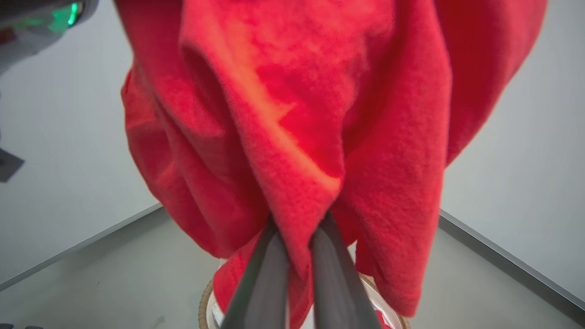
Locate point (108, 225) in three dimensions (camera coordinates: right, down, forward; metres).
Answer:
(-0.409, 0.134, 0.483)

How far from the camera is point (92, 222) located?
45.5 cm

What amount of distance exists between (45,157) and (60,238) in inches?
7.40

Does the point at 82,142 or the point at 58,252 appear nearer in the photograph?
the point at 82,142

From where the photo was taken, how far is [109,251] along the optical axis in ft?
1.724

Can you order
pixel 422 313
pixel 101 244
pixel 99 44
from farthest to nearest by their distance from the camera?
pixel 101 244
pixel 422 313
pixel 99 44

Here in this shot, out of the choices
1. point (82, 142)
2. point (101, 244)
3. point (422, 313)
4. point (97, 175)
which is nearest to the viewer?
point (82, 142)

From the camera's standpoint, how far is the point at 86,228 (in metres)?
0.452

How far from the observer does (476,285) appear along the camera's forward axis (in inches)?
20.41

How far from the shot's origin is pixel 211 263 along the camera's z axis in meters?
0.522

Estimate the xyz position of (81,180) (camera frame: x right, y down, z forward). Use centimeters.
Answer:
(-39.4, 3.0, 40.3)

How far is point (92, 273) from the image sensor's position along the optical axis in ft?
1.591

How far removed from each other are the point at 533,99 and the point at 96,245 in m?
0.957

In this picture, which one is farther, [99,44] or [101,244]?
[101,244]

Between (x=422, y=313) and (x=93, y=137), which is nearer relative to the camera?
(x=93, y=137)

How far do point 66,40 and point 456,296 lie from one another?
2.959ft

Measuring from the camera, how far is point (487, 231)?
0.502 metres

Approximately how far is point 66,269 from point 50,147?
0.325 meters

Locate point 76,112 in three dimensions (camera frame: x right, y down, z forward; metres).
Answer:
(-0.350, -0.085, 0.347)

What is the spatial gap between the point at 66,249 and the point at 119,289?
0.447 feet

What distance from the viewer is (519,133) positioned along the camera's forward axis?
391 millimetres

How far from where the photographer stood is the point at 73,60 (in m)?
0.326

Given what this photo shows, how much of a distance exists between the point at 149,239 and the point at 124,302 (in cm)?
14.7
